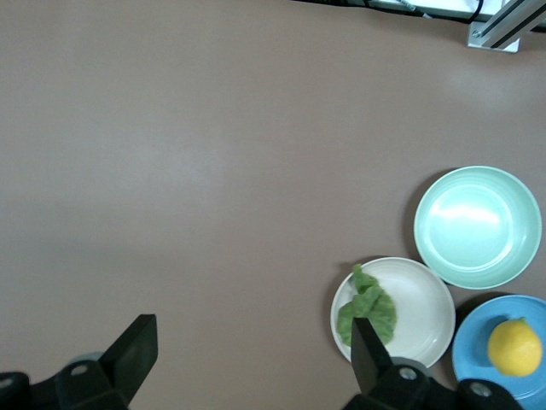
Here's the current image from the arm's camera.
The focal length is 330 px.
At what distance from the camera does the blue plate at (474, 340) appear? 53.5 centimetres
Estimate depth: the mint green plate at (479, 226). 54.0 centimetres
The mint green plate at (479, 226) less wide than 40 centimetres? Yes
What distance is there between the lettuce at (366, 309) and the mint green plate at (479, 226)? 23.1 centimetres
